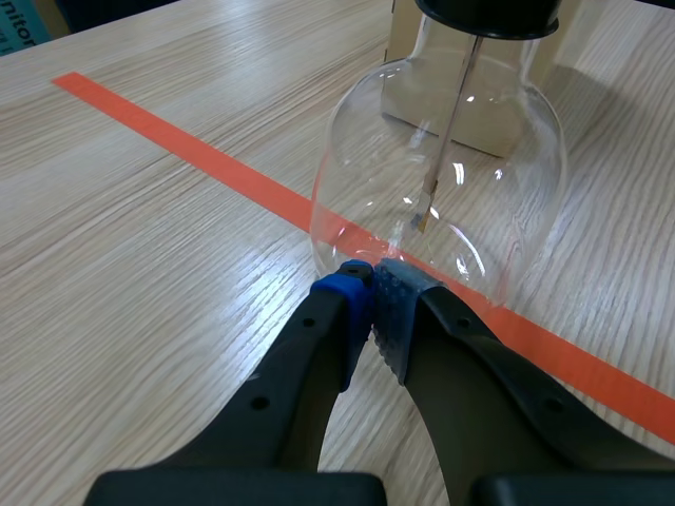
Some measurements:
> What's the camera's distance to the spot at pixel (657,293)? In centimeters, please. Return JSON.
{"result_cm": 20.3}
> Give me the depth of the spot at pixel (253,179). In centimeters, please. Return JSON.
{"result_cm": 23.6}
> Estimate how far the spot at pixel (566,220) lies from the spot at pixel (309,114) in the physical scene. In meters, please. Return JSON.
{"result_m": 0.176}
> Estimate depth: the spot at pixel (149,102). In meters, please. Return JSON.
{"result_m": 0.283}
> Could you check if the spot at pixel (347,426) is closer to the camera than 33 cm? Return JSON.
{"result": true}
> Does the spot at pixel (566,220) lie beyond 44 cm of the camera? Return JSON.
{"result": false}
